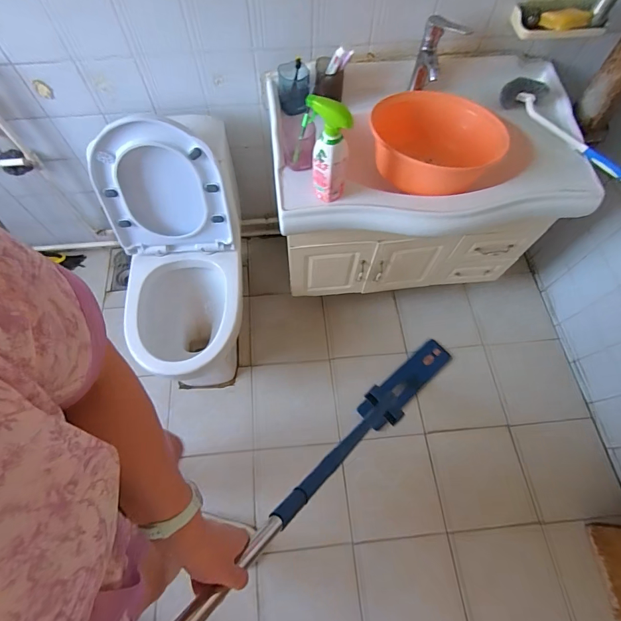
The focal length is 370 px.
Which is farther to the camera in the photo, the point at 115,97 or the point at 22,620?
the point at 115,97

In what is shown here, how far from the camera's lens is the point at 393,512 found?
3.902 feet

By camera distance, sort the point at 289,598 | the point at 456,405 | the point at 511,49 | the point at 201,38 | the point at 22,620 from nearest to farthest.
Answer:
the point at 22,620, the point at 201,38, the point at 511,49, the point at 289,598, the point at 456,405

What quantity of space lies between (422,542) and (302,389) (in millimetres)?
617

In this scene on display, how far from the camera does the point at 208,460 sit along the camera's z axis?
51.98 inches

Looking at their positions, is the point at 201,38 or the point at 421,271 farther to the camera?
the point at 421,271

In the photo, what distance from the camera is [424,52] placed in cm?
92.3

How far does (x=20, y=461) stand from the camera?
215 millimetres

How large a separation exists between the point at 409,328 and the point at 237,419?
729 millimetres

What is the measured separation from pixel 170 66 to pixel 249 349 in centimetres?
92.7

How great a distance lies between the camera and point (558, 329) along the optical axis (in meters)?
1.439

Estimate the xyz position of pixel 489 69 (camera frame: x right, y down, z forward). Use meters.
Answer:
(0.510, -0.687, 1.050)

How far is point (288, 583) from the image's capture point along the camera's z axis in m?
1.130

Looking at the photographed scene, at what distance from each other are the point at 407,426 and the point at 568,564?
0.592 meters

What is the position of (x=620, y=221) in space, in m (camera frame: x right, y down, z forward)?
(0.958, -0.276, 1.157)

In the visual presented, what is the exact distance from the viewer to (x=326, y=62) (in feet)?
3.049

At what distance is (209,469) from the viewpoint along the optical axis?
1307mm

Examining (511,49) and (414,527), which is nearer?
(511,49)

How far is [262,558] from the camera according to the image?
1155 millimetres

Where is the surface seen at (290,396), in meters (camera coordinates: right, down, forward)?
(-0.073, 0.313, 1.360)

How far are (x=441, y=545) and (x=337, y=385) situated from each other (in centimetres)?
58.8

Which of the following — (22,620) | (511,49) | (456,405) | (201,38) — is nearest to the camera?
(22,620)

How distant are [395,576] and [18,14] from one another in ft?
5.810
